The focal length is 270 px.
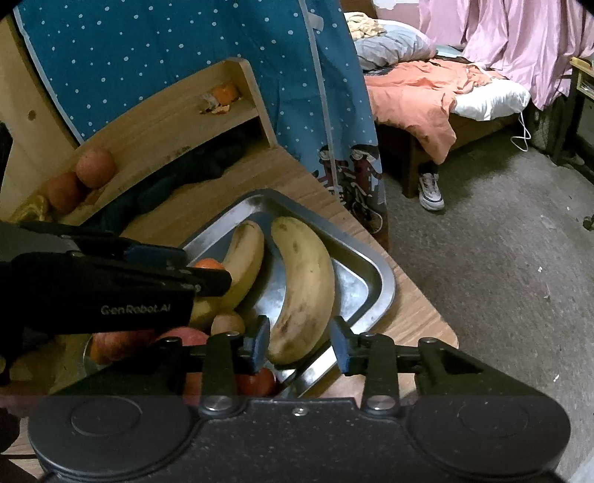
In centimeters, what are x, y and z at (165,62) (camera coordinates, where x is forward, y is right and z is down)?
(32.3, -21.2, -30.7)

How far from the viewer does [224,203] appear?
33.5 cm

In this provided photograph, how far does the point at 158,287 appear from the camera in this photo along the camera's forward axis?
0.110m

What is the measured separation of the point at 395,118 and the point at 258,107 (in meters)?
0.820

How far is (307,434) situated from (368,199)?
619 mm

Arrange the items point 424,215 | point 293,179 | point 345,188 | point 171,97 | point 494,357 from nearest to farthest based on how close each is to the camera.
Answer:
point 293,179
point 171,97
point 345,188
point 494,357
point 424,215

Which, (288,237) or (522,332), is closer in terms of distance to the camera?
(288,237)

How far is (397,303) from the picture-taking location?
200mm

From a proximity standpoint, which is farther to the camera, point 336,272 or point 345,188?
point 345,188

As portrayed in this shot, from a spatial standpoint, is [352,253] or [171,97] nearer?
[352,253]

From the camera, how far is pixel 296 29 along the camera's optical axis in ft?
1.054

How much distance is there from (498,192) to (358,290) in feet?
4.499

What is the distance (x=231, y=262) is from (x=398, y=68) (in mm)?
1731

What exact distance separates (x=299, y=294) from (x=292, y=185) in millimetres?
170

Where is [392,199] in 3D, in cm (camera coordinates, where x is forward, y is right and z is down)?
(124.6, 43.8, -26.6)

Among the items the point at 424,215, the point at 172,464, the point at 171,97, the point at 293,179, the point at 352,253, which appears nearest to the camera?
the point at 172,464

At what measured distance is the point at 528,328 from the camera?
0.742 m

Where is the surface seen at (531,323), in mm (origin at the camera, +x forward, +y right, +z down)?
(748, 870, 253)

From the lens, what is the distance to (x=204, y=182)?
38.0 cm

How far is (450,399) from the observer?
0.051 meters

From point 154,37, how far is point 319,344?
47.0cm

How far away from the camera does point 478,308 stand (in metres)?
0.855

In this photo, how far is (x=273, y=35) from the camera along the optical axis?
32.6 centimetres
